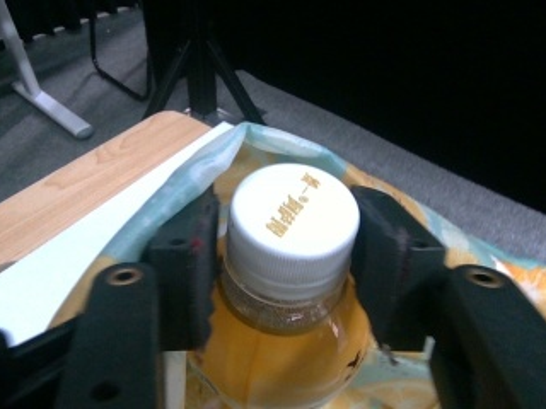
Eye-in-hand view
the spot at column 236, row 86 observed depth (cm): 127.0
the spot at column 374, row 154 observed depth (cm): 131.4
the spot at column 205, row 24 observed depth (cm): 117.3
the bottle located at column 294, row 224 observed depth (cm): 8.8
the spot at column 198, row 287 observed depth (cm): 7.6
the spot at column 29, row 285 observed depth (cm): 23.8
